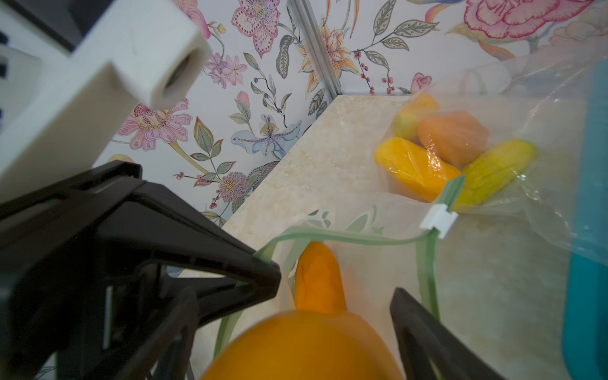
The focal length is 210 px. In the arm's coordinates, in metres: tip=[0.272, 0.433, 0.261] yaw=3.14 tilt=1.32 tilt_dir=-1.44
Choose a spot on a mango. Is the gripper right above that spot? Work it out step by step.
Mango: at (412, 164)
Spot straight below the gripper: below the image
Error right in the image ≈ 0.097 m
Error up in the image ≈ 0.173 m
Image right, in the arm's axes = (cos(yaw), sin(yaw)) = (cos(3.14), sin(3.14)) = (-1.000, 0.002)
Image up, in the arm's axes = (-sin(yaw), cos(yaw)) = (-0.002, -1.000)
Move = error right · image right + error up · image up = 0.097 · (-1.000, 0.002) + 0.173 · (-0.002, -1.000) = (-0.097, -0.173) m
New position = tip + move = (0.272, 0.433) + (-0.097, -0.173) = (0.175, 0.260) m
Distance to move = √((-0.097)² + (-0.173)²) = 0.198 m
Lined up (within 0.02 m)? 0.198 ≥ 0.02, so no
